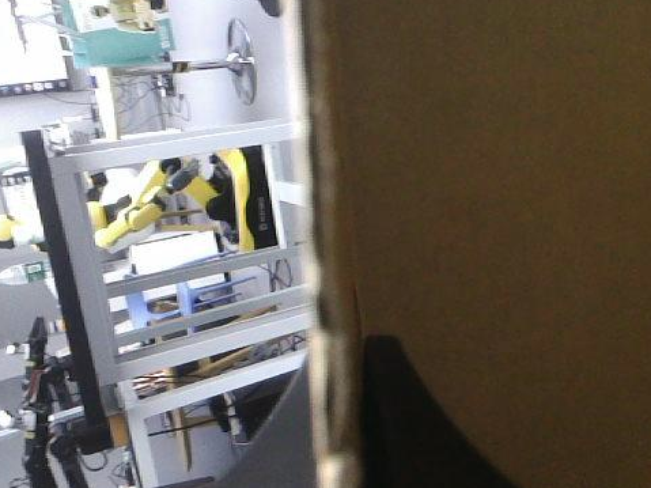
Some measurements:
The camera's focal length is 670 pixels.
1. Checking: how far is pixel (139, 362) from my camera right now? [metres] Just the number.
1.854
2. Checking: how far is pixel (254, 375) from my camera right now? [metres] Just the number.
1.993
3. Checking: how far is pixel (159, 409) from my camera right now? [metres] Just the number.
1.895
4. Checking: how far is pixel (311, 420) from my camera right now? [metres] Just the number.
0.089
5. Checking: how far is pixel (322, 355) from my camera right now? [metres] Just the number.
0.107
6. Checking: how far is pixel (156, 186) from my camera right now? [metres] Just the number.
2.950
